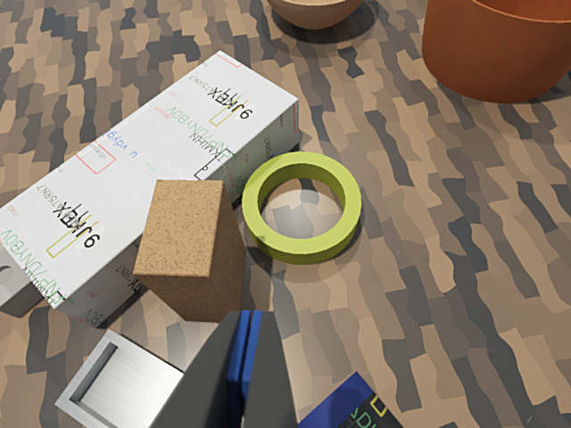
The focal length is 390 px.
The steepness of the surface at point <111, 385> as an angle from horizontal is 0 degrees.
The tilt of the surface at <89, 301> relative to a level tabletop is 90 degrees.
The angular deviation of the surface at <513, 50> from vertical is 2 degrees.
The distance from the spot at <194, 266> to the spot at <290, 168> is 6.6in.
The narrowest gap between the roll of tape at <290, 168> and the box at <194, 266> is 0.4in.
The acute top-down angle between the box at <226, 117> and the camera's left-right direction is 48 degrees.
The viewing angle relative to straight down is 29 degrees.
